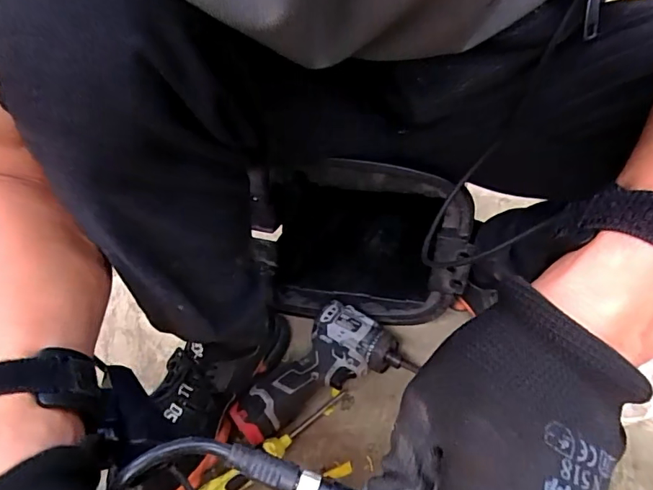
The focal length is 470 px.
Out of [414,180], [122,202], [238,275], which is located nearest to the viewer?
[122,202]

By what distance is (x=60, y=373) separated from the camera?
0.767 ft

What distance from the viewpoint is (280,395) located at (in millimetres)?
531

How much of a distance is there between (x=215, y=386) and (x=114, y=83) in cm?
35.6

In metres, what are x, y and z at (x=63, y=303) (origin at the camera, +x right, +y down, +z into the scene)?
(-0.150, 0.034, 0.269)

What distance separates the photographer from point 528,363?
163mm

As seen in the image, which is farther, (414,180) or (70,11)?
(414,180)

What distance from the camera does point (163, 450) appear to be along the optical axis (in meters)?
0.222

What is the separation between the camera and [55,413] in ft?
0.721

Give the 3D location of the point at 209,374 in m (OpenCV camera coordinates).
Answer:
(-0.122, 0.135, 0.491)

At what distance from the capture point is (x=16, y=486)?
0.176m

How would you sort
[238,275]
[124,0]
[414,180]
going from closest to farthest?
[124,0] → [238,275] → [414,180]

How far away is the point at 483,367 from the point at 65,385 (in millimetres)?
196

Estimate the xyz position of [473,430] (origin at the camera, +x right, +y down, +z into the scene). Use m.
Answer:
(0.050, 0.063, 0.159)

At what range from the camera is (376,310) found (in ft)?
2.055

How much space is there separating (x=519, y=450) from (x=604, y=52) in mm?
291

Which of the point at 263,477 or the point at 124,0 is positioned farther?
the point at 263,477

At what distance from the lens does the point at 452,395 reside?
0.171 m

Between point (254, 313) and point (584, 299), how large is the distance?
1.103ft

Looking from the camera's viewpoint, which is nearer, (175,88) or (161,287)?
(175,88)

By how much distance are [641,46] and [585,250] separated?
0.707 feet

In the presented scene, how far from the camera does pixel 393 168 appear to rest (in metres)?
0.493

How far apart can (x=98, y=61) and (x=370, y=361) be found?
434 mm
